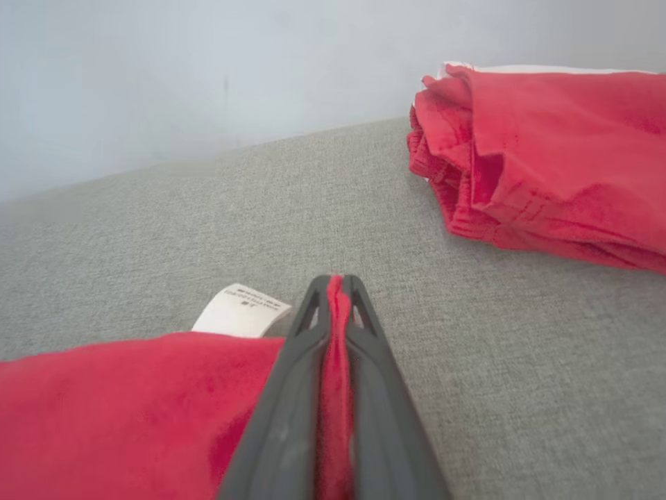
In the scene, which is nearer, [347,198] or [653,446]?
[653,446]

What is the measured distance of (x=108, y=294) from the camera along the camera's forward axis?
0.500 ft

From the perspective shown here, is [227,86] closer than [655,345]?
No

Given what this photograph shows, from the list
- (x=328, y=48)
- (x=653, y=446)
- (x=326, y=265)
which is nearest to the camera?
(x=653, y=446)

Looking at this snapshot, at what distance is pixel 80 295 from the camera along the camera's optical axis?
15.4 centimetres

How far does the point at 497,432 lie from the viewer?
103mm

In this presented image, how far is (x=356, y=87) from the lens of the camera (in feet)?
1.210

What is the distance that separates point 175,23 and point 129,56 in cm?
6.1

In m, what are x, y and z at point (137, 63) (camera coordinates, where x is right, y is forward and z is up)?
(-0.196, 0.345, 0.187)

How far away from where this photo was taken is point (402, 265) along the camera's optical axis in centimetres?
14.6

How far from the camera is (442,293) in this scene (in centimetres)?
13.6

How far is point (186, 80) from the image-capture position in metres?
0.360

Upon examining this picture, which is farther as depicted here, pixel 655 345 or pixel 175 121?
pixel 175 121

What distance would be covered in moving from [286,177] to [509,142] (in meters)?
0.116

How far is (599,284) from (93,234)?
0.234 meters

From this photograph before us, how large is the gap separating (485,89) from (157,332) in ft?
0.566

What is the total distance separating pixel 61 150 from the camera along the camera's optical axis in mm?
416

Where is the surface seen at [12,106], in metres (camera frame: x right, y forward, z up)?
(-0.350, 0.372, 0.157)

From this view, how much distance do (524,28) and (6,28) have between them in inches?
19.61

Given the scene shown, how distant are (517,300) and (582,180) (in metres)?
0.049

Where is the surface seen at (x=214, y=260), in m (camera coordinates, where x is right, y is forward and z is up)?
(-0.054, 0.159, -0.005)

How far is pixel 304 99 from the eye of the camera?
1.238 feet

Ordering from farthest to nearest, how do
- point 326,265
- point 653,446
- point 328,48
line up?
1. point 328,48
2. point 326,265
3. point 653,446
